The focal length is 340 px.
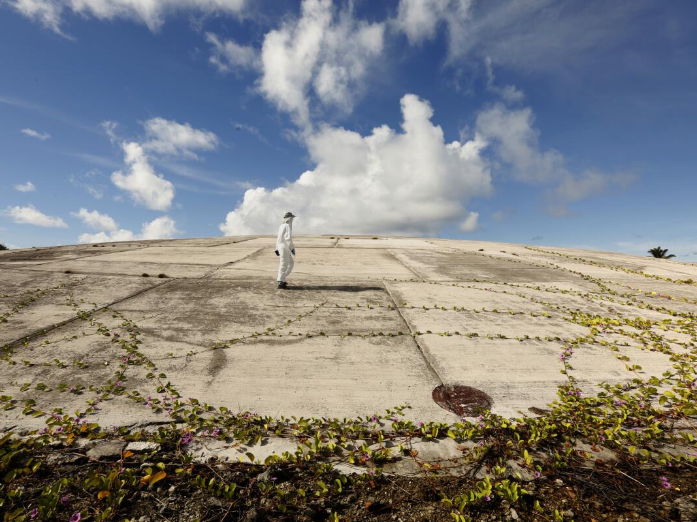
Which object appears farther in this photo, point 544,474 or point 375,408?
point 375,408

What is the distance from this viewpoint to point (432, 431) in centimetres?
303

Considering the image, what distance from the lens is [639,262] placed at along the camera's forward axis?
14008 mm

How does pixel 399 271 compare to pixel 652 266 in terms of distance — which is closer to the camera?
pixel 399 271

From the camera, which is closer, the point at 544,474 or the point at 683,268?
the point at 544,474

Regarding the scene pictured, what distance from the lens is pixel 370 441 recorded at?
2.95 m

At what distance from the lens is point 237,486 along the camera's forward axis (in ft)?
7.97

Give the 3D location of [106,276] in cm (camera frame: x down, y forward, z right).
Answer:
(41, 825, -609)

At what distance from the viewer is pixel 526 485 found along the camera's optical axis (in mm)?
2539

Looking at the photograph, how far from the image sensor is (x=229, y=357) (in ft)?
14.4

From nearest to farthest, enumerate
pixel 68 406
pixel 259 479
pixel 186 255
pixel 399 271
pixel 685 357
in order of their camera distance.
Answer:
pixel 259 479 < pixel 68 406 < pixel 685 357 < pixel 399 271 < pixel 186 255

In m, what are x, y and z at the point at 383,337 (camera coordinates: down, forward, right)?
(1.17, 5.16, 0.52)

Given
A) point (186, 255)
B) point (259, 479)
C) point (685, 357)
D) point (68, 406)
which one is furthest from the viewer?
point (186, 255)

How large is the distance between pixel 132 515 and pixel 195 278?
6853 millimetres

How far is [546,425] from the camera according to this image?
316cm

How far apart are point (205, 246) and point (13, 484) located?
13.8 meters

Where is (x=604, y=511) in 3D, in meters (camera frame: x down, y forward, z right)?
(1.69, 2.32, 1.72)

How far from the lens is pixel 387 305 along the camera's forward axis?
21.8 feet

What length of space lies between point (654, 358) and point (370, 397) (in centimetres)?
420

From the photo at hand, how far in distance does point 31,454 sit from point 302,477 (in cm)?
218

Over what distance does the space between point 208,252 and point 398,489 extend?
1229 centimetres

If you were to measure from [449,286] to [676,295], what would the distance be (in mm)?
5363

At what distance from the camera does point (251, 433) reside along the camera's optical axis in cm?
298
